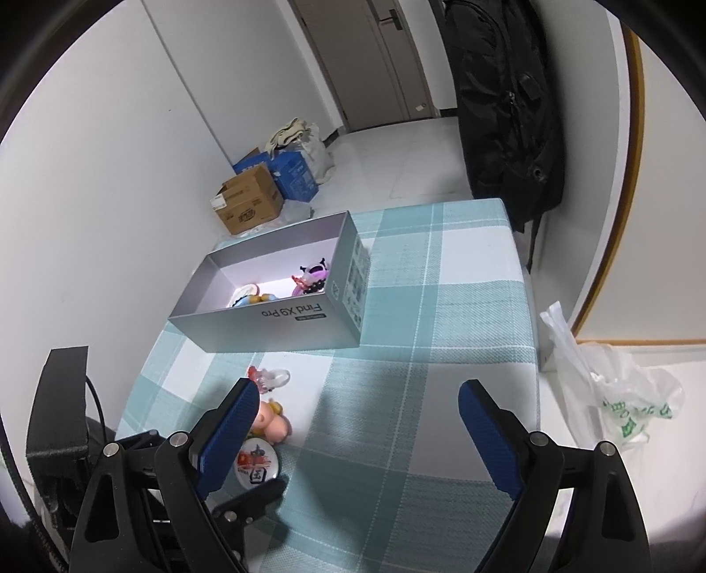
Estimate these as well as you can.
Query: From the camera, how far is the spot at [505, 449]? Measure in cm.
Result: 6.4 cm
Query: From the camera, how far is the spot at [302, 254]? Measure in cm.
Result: 26.3 cm
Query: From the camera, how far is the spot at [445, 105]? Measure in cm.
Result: 172.9 cm
